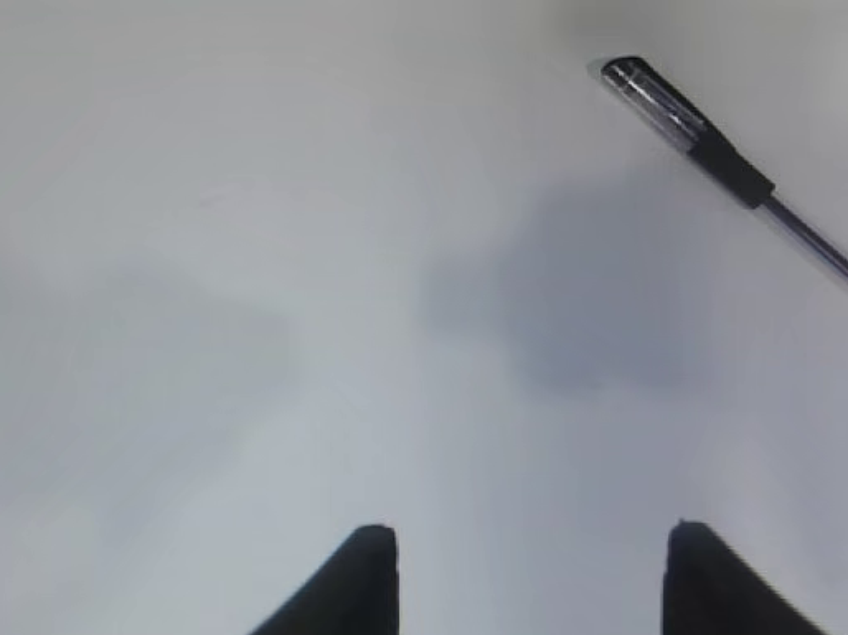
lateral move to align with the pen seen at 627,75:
right 1.3 in
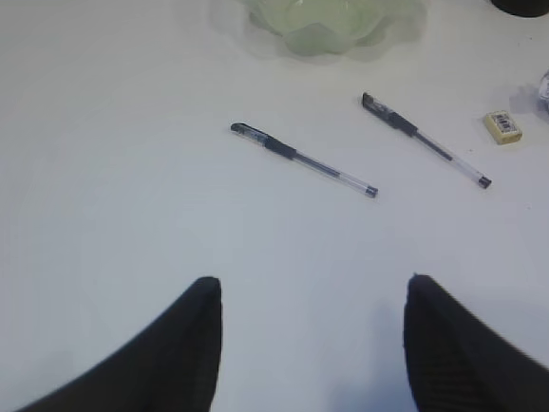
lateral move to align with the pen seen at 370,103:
right 2.4 in
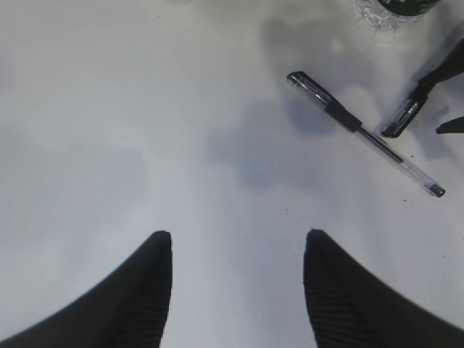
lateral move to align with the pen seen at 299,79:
right 1.9 in
